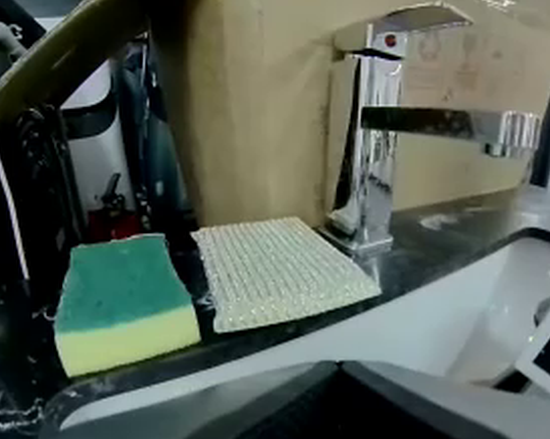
Prompt: how far is it point x=446, y=254 to point x=520, y=33
(A) 12.3 inches (B) 4.8 inches (C) 3.0 inches (D) 7.7 inches
Response: (A)

Prompt: What is the distance between the camera and point x=214, y=363?
(A) 2.6 inches (B) 12.3 inches (C) 26.7 inches (D) 5.7 inches
Response: (D)

Prompt: Between point x=520, y=33 and point x=524, y=361, what's closest to the camera?
(A) point x=524, y=361 (B) point x=520, y=33
Response: (A)

Prompt: Is point x=502, y=75 less than 7 inches away from where the picture was taken?
(A) Yes (B) No
Response: (B)

Prompt: Please report the distance between the lens and point x=401, y=57.
(A) 20.6 inches (B) 7.4 inches (C) 10.4 inches (D) 14.6 inches
Response: (B)

Prompt: what is distance between point x=524, y=361 and point x=373, y=154
(A) 15.2 inches (B) 6.4 inches (C) 9.8 inches
Response: (B)

Prompt: From this vantage point, how far off is point x=446, y=254?
(A) 5.0 inches (B) 9.0 inches
Response: (B)

Prompt: What depth does the camera see point x=373, y=154 at?
(A) 16.8 inches (B) 11.8 inches (C) 8.3 inches
Response: (C)

